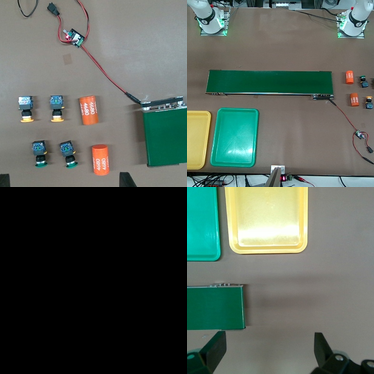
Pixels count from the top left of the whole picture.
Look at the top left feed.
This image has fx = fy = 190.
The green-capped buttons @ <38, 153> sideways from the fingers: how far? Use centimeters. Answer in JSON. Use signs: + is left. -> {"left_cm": 10.7}
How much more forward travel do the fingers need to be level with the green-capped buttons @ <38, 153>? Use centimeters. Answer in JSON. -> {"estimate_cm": 38.7}
